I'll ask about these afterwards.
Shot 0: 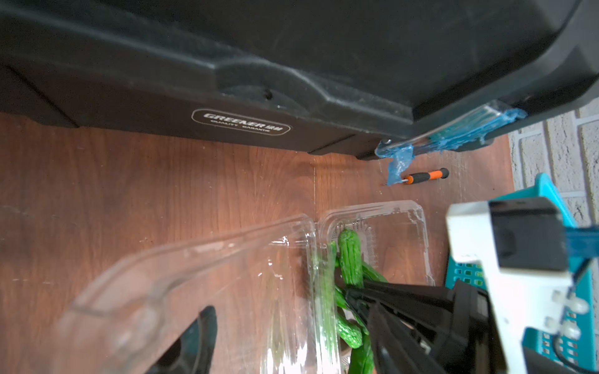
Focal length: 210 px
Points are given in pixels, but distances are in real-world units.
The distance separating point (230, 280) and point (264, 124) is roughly 5 inches.
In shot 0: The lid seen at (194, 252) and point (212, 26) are 6 inches apart.
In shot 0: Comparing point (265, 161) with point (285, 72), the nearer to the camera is point (285, 72).
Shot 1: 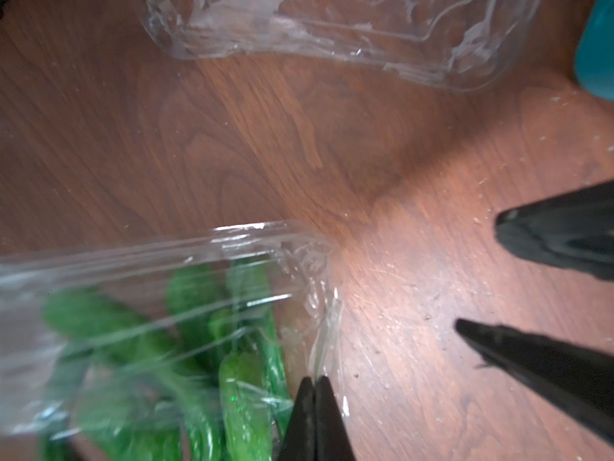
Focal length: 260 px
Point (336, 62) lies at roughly 5 inches from the camera.
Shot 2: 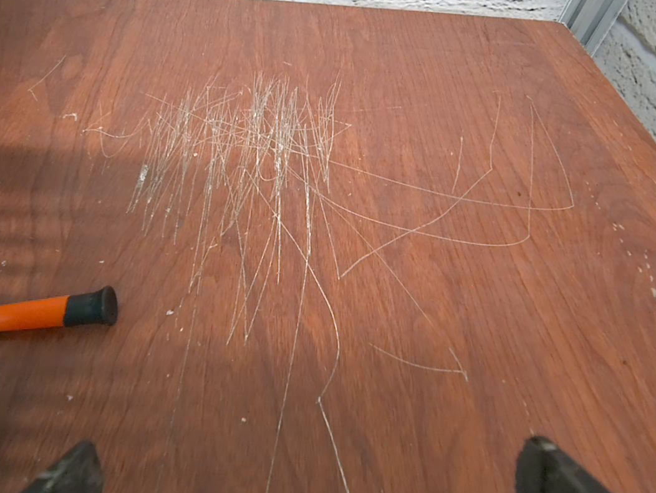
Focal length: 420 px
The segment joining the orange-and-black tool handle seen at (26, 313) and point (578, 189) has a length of 12 inches.
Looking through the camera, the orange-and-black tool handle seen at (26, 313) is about 7 inches away.
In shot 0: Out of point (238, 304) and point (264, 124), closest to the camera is point (264, 124).
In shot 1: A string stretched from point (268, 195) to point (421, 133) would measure 3 inches.
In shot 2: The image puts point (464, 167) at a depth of 10 inches.
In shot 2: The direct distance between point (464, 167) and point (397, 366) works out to 5 inches.
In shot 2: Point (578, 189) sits 11 inches from the camera.
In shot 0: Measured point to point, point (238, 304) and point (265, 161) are 5 inches apart.
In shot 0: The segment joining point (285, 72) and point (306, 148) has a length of 5 inches.
